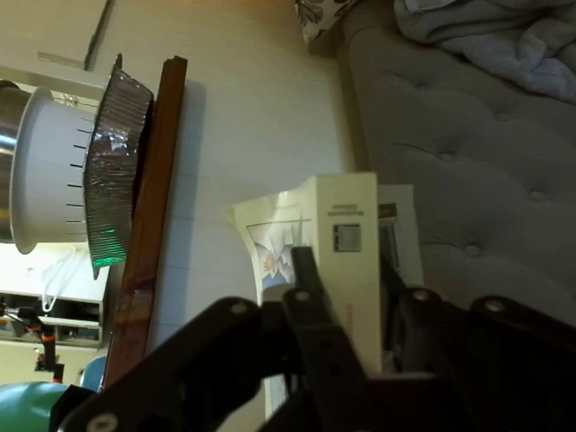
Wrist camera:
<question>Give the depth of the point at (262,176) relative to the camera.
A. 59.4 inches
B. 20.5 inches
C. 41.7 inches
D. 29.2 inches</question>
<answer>D</answer>
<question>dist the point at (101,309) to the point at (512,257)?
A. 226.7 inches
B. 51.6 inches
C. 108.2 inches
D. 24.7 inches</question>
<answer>C</answer>
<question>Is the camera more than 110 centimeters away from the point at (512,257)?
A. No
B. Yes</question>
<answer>A</answer>
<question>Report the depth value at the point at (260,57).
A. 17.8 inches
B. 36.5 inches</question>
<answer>B</answer>
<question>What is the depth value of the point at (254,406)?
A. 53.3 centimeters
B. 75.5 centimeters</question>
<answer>A</answer>
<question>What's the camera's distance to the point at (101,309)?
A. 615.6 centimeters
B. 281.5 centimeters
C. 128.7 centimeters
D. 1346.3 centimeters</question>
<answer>B</answer>
